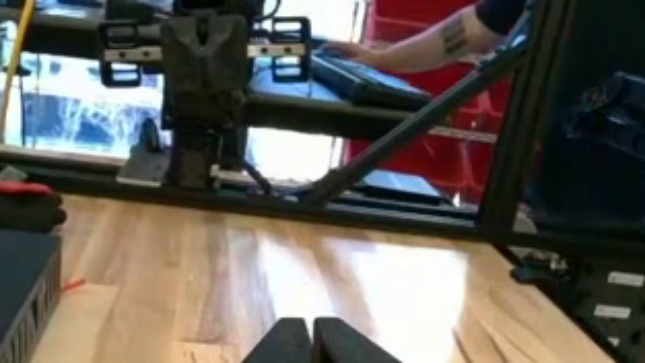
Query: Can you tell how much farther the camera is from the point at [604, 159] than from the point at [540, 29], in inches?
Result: 9.8
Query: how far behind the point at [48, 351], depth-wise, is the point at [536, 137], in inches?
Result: 15.2
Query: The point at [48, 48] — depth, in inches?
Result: 43.4
